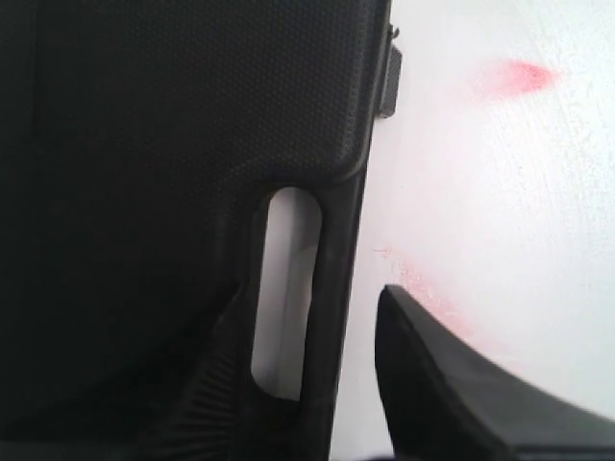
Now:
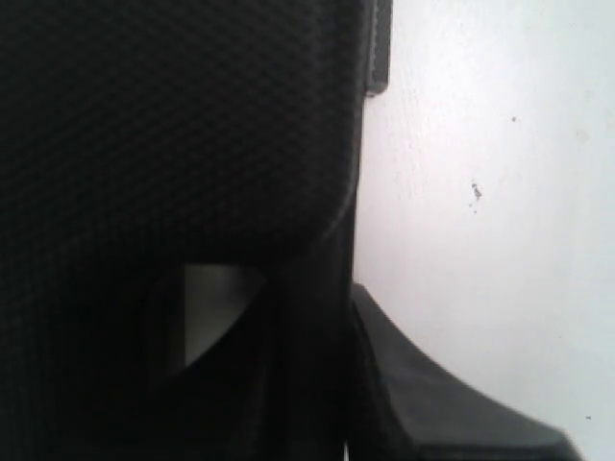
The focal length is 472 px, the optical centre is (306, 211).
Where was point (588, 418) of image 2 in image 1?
out of view
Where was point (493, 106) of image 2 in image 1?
out of view
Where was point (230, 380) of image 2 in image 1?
on the gripper
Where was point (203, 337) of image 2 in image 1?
out of view
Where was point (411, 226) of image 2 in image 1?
out of view
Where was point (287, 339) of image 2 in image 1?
on the gripper
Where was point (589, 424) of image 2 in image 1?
out of view
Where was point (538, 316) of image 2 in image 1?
out of view
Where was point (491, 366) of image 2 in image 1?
out of view
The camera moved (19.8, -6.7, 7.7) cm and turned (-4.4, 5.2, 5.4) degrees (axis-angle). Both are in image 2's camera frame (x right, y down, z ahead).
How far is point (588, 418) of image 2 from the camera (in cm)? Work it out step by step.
In image 1: out of view, so can't triangulate
Depth by eye ≈ 13.0 cm
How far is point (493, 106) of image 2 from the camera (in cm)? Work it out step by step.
In image 1: out of view, so can't triangulate
Depth by eye ≈ 11.3 cm
